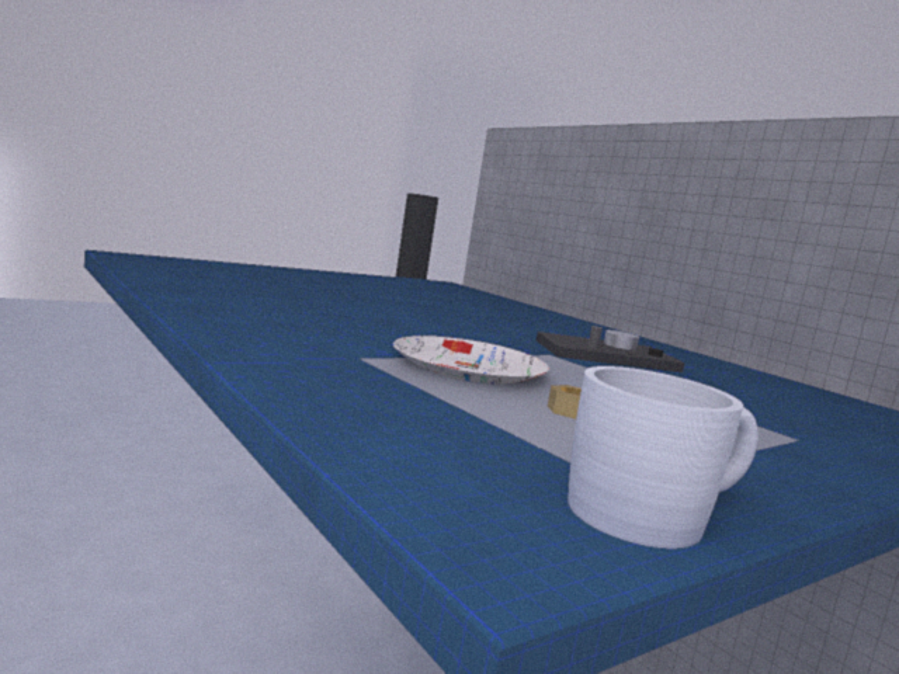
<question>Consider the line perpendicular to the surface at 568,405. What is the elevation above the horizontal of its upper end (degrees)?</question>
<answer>0</answer>
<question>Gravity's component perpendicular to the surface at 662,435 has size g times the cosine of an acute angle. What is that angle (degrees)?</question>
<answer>89</answer>
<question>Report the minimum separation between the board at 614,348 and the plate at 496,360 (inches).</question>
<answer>3.7</answer>
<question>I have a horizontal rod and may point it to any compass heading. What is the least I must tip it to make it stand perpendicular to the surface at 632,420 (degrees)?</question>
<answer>1</answer>
